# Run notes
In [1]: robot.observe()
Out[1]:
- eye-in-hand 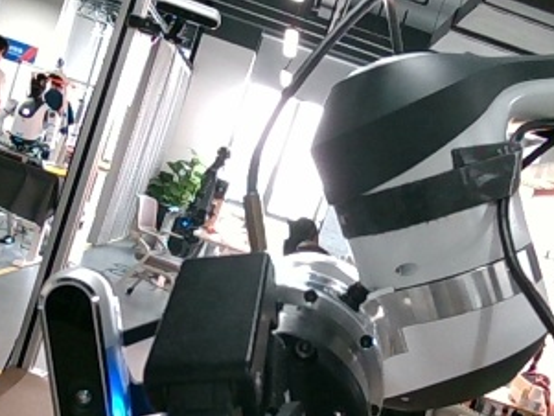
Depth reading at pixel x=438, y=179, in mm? 369
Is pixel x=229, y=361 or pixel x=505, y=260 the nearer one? pixel x=229, y=361
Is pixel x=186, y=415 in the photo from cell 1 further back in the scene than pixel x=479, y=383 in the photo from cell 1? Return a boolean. False
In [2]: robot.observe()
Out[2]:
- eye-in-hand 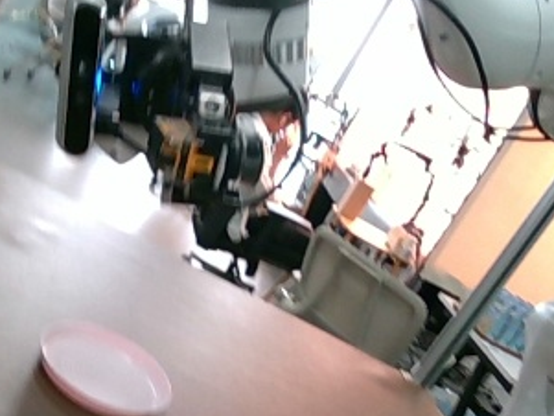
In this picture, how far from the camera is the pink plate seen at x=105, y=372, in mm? 922
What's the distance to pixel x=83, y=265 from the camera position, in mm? 1238
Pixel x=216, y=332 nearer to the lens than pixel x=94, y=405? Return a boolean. False
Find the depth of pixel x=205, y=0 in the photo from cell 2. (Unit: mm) 536
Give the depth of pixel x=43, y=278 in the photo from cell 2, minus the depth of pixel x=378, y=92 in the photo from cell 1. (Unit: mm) 719
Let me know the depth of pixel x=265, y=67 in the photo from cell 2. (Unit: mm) 554
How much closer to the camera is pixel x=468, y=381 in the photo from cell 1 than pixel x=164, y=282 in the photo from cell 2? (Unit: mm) 1002
